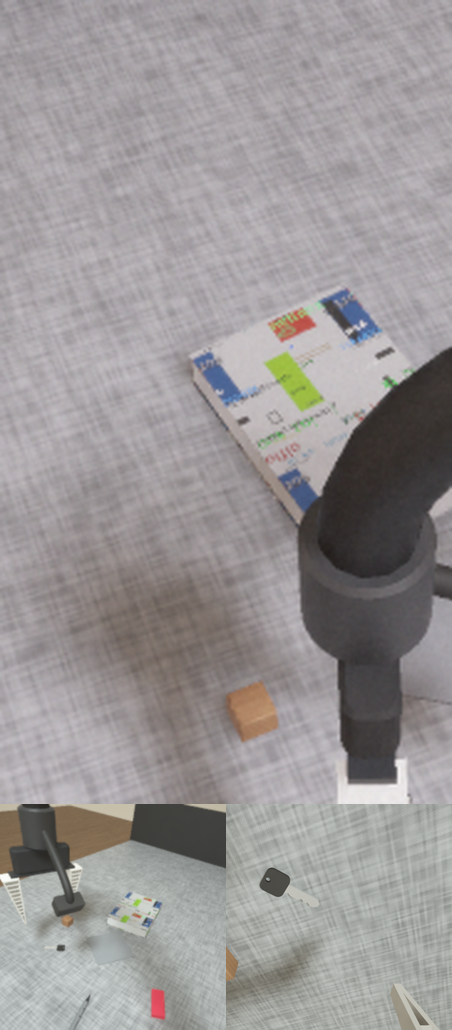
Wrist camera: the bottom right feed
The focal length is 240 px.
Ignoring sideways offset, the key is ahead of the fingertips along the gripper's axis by 0.088 m.
